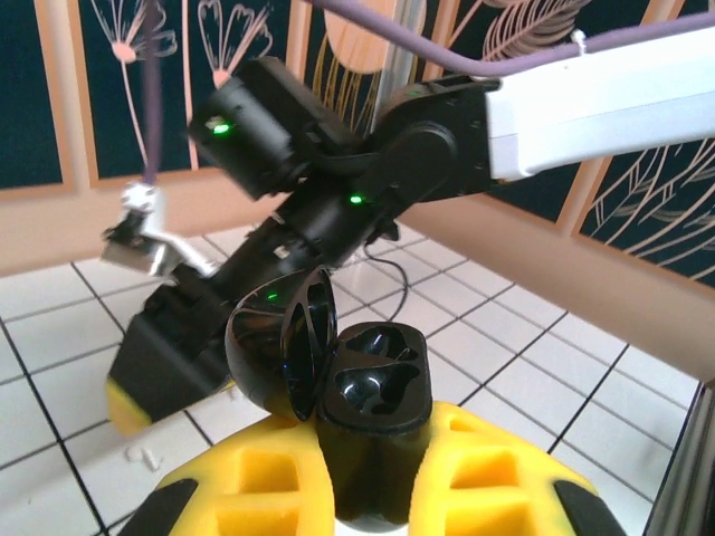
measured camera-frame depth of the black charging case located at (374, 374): 87 millimetres
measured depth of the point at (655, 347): 723 millimetres
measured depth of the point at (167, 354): 232 millimetres
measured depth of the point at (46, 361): 457 millimetres
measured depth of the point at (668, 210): 668 millimetres
